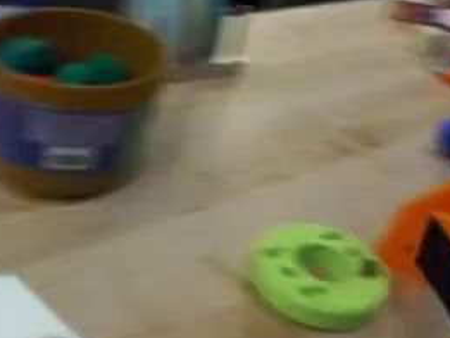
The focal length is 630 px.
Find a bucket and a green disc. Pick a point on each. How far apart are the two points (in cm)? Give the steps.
Bucket: at (64, 130), depth ≈ 42.5 cm
Green disc: at (318, 271), depth ≈ 43.4 cm
Difference across the image ≈ 19.9 cm
Depth difference = 43.4 - 42.5 = 0.9 cm
Total distance = sqrt(difference across the image^2 + depth difference^2) = sqrt(19.9^2 + 0.9^2) = 19.9 cm
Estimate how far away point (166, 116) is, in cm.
59.9
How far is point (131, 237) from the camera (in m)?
0.449
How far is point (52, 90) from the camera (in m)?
0.408
